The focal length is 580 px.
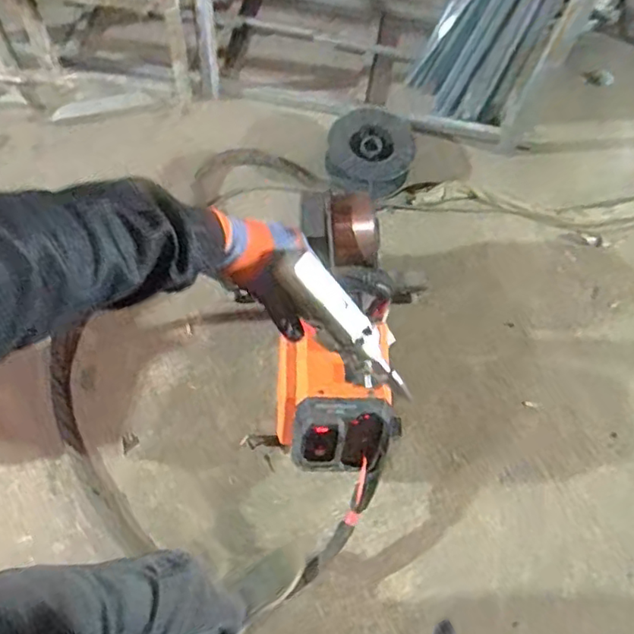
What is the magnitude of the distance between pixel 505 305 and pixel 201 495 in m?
0.938

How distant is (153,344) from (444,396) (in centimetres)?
73.8

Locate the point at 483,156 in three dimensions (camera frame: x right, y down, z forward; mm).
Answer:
(487, -470, 1754)

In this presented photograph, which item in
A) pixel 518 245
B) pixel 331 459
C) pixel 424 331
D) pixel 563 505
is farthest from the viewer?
pixel 518 245

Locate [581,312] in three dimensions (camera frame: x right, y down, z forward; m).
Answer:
(0.718, -0.011, 1.612)

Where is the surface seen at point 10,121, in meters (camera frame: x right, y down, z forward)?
(-0.883, -0.562, 1.682)

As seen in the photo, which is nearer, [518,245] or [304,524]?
[304,524]

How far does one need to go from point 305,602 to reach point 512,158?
4.404 feet

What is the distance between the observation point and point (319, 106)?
182.2cm

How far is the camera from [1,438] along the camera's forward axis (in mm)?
1320

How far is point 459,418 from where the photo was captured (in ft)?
4.687

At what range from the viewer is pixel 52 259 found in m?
0.396

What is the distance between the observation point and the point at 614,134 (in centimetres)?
184.3

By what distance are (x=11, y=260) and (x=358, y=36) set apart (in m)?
1.772

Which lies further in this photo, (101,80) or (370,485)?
(101,80)

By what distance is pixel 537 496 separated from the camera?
4.407ft

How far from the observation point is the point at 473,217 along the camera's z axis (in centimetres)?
171.0

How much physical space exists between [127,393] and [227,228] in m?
0.934

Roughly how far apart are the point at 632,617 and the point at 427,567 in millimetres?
458

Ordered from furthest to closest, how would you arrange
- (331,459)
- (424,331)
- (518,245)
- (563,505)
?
(518,245) → (424,331) → (563,505) → (331,459)

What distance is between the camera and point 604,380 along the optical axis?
1529 mm

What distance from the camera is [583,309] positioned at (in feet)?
5.300

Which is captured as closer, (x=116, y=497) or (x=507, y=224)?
(x=116, y=497)
